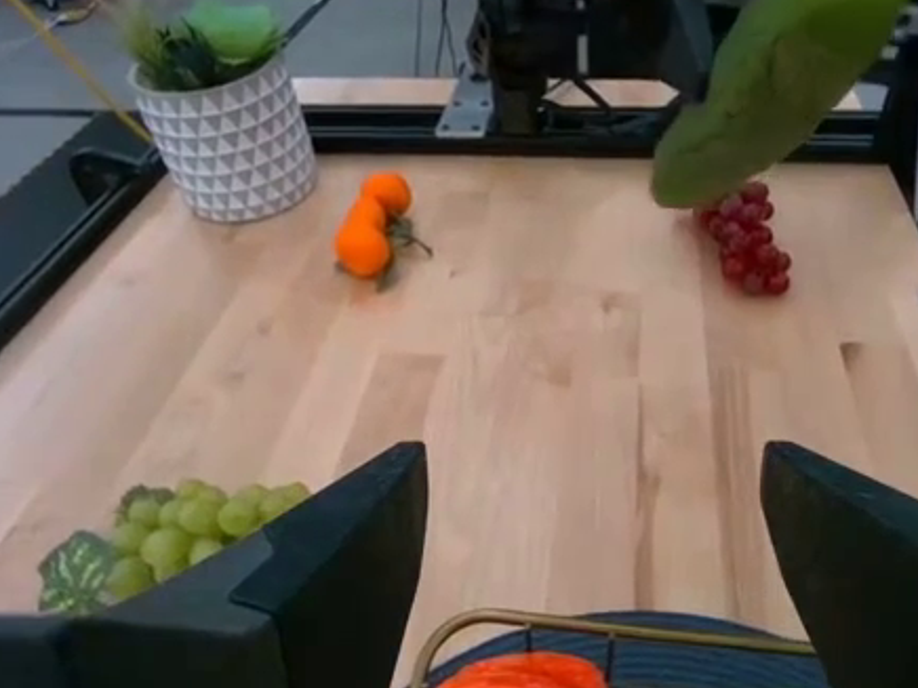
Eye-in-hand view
<question>If the hand keeps moving straight where it points, how far until the fingertips are level with the green fruit at pixel (125,573)?</question>
<answer>19.1 cm</answer>
<question>what's the side-to-side gap from the fingers to the green fruit at pixel (125,573)</question>
<answer>21.9 cm left</answer>
